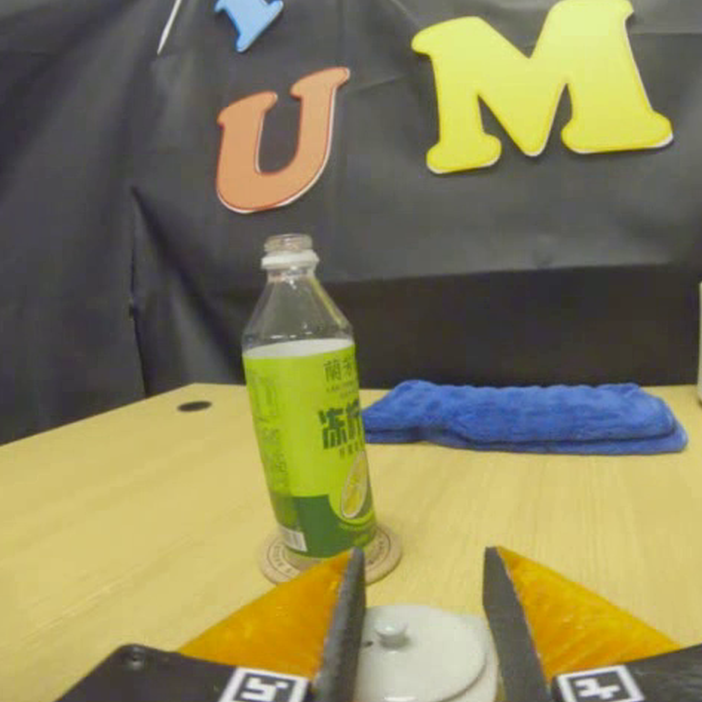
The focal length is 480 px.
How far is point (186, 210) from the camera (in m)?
0.875
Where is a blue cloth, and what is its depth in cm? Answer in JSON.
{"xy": [567, 419], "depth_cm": 43.8}
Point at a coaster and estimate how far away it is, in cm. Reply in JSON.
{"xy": [282, 564], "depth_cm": 24.3}
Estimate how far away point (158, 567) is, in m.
0.234
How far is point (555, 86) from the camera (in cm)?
56.4
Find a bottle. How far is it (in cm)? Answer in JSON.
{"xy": [296, 342], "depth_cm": 22.0}
